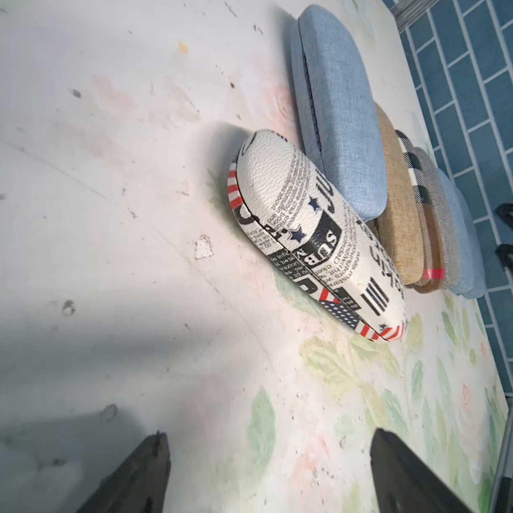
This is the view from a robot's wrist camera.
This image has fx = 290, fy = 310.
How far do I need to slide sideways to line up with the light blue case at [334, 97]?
right: 4.5cm

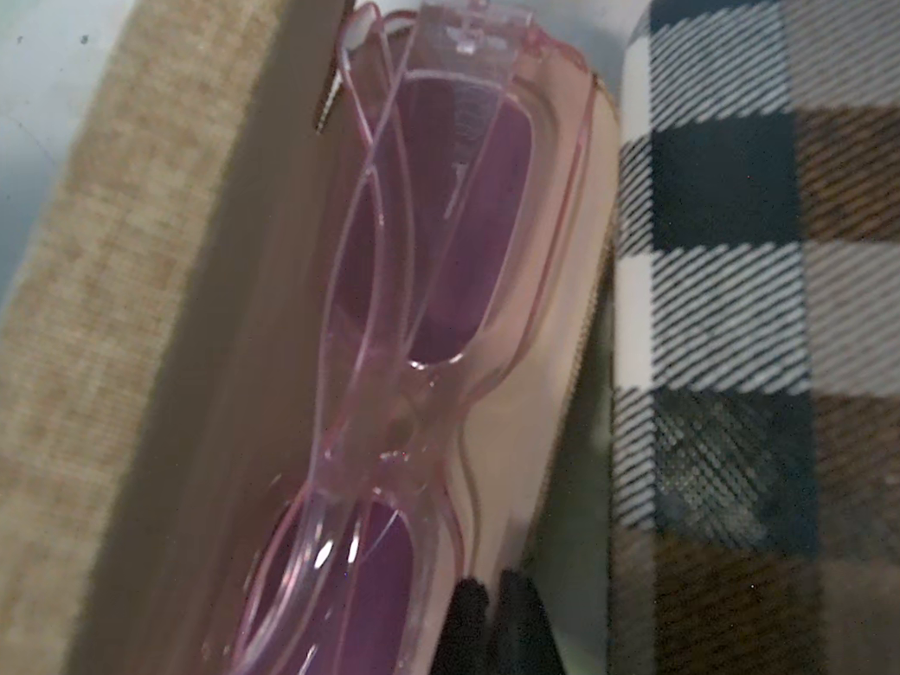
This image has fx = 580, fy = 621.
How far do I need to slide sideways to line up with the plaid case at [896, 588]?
right: 4.3cm

